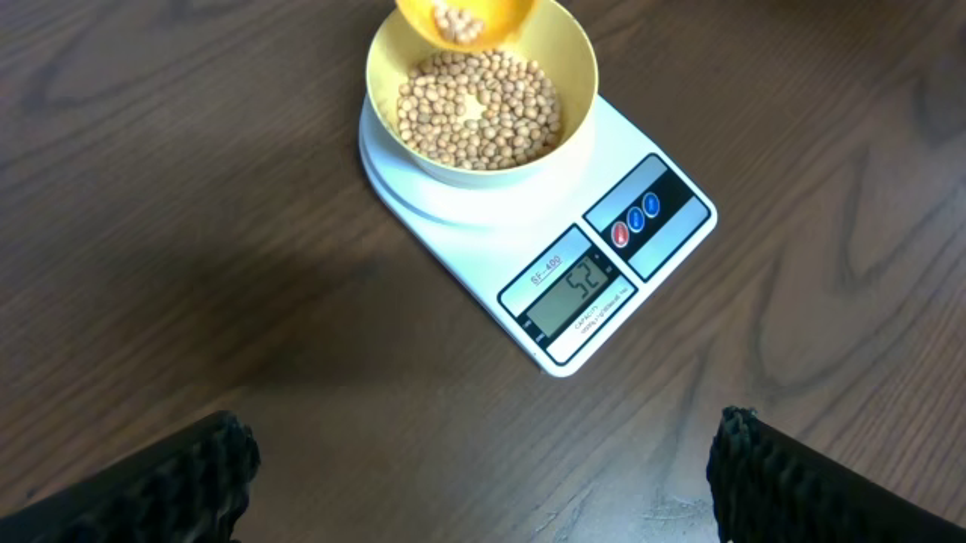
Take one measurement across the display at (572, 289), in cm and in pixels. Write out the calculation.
Real span ≈ 5.1 cm
Edges: (536, 325), (597, 267)
Span in the image = √((597 - 536)² + (325 - 267)²) = 84 px
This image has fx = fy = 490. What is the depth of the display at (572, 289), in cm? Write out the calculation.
Depth = focal length · real span / span in the image = 490 · 5.1 / 84 = 29.8 cm
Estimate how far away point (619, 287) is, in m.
0.289
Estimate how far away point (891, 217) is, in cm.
33.0
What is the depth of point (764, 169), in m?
0.336
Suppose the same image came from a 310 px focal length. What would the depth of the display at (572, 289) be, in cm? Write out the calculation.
Depth = focal length · real span / span in the image = 310 · 5.1 / 84 = 18.8 cm
